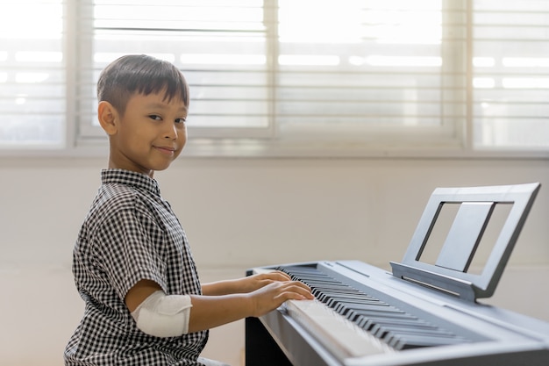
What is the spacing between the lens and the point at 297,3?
2.37 meters

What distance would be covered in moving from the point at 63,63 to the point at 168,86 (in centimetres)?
121

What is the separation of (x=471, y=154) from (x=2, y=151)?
1.77 m

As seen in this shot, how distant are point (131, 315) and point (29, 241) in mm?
1272

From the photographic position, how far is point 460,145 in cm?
241

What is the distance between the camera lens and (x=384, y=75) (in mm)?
2406

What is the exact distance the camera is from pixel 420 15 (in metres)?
2.41

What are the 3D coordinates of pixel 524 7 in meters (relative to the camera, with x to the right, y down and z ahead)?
(0.99, -0.70, 2.43)

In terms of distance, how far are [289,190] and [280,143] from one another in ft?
0.60

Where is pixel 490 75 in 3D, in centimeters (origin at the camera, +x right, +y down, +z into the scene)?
(85, -42, 241)

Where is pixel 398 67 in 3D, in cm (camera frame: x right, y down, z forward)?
(49, -45, 241)

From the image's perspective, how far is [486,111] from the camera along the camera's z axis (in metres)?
2.42

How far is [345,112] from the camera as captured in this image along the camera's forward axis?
7.84 ft

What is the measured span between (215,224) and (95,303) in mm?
1090

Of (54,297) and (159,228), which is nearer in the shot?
(159,228)

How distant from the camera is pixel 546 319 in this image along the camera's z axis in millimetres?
2305

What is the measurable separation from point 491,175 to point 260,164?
0.90 meters

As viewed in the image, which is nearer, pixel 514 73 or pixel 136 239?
pixel 136 239

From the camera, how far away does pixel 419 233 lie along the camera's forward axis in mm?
1503

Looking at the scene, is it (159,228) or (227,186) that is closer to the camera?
(159,228)

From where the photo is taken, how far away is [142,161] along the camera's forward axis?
130 centimetres
